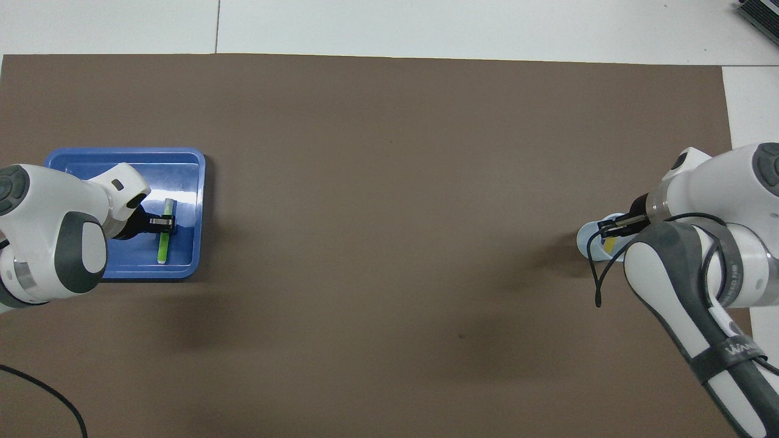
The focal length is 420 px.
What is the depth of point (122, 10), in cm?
94.4
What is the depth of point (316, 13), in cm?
94.5
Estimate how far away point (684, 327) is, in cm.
42.8
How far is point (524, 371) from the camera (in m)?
0.843
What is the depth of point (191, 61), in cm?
92.9
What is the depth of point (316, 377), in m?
0.828
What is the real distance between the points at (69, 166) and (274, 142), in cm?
43.8
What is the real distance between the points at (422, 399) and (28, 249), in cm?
68.0
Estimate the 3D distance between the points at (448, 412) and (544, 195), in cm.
48.9
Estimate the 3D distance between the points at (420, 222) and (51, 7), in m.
0.972
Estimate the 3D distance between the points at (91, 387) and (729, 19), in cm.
158.5
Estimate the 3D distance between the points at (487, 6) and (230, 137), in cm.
65.1
